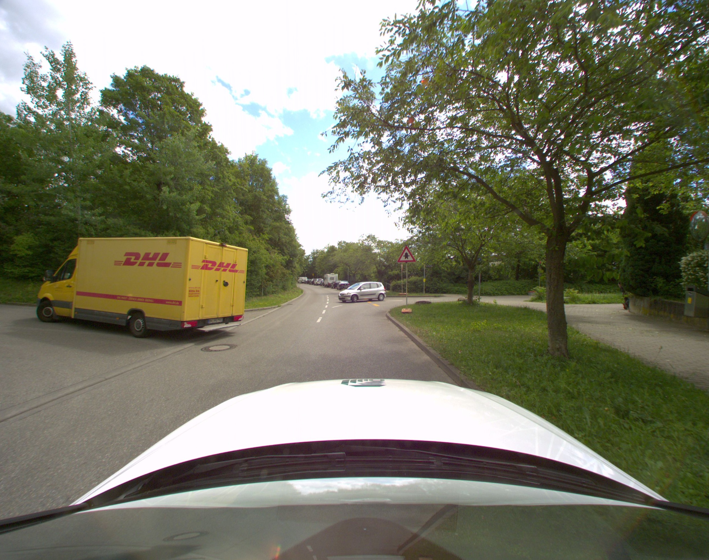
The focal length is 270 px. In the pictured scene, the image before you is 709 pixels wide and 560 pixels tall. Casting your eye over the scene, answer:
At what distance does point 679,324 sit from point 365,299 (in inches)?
667

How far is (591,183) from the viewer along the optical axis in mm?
3873

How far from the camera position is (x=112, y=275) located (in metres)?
7.52

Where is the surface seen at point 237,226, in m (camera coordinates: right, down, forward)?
(-8.70, -3.62, 18.88)

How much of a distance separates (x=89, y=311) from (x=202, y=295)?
4038mm

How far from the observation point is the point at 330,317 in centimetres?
1135

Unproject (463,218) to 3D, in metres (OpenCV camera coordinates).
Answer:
(2.55, -1.46, 6.52)

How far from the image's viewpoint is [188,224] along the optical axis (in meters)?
17.5

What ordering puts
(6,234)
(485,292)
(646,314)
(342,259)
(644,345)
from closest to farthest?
1. (644,345)
2. (646,314)
3. (6,234)
4. (485,292)
5. (342,259)

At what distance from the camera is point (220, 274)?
733cm

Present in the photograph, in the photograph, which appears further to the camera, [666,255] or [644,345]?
[666,255]

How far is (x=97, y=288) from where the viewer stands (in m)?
7.73

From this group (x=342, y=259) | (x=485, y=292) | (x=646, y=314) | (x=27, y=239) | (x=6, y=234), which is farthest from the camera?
(x=342, y=259)

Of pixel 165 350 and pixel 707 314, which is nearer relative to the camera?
pixel 165 350

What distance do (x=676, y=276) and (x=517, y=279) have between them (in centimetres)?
1909

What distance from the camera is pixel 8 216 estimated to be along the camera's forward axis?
12776 millimetres

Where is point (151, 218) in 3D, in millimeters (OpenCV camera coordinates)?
(-12007, -3441, 15333)

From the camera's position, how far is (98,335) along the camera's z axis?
23.9 feet

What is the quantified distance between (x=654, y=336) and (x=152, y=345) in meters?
12.2

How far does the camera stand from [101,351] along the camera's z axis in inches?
227

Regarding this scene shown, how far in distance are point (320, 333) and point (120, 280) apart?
18.9ft

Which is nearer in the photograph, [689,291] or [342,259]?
[689,291]

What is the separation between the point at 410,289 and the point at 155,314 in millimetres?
25250
